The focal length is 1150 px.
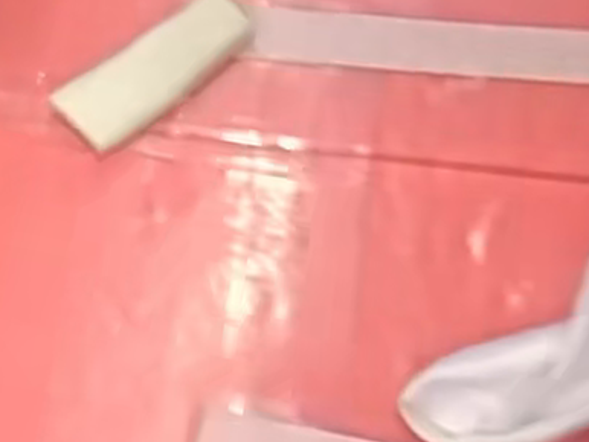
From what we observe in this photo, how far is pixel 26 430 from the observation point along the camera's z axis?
1.162 ft

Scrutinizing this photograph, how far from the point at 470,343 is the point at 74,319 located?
4.92 inches

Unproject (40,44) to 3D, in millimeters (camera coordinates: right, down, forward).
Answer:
(-88, -61, 391)

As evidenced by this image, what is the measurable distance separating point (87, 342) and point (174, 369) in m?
0.03

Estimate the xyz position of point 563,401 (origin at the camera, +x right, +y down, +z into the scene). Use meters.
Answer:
(0.080, 0.053, 0.354)

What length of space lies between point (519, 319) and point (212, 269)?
9.9 centimetres

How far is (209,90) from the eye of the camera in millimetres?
383

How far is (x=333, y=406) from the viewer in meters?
0.36

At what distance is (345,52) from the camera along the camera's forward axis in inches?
15.33

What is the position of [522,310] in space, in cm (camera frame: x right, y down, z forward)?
(7.2, 2.8, 37.5)

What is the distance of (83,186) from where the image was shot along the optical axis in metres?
0.38

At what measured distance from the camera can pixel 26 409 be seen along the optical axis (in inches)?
14.02

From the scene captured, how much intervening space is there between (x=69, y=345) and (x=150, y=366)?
27 millimetres

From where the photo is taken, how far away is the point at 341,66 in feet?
1.27

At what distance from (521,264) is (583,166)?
0.131 feet

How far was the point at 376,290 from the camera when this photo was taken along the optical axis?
369 mm

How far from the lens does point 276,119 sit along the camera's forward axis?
38.2cm

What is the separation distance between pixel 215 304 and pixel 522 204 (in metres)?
0.10
